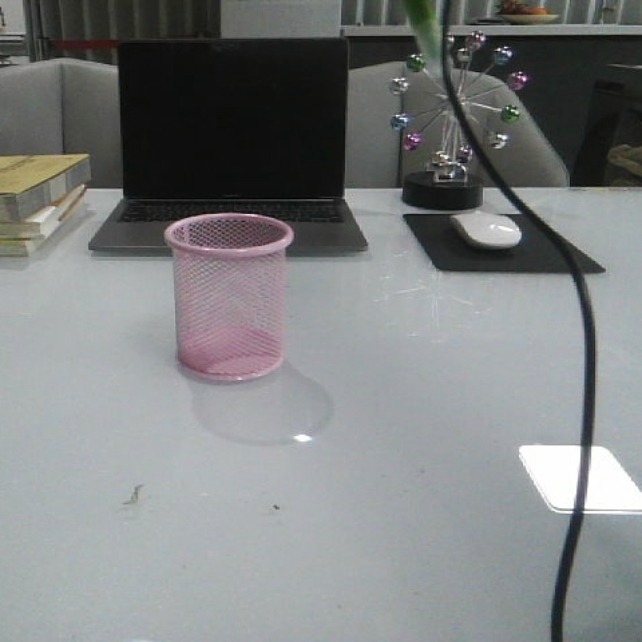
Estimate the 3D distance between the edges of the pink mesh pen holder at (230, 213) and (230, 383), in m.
0.13
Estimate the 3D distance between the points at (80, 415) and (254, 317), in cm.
13.2
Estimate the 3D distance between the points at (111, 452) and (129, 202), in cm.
56.5
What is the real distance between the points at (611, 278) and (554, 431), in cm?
31.8
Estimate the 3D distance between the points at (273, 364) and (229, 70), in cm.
52.9
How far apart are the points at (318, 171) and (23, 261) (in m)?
0.41
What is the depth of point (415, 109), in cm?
114.0
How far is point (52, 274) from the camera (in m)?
0.67
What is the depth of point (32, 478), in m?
0.37
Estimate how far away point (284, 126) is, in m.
0.87
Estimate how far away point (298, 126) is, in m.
0.87
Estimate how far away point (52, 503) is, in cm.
35.3
